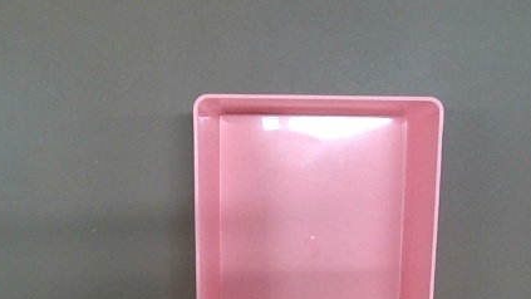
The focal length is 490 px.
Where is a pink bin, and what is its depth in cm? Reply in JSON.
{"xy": [318, 186], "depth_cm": 57.1}
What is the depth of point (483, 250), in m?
0.583
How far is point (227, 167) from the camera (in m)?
0.567
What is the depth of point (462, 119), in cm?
55.7
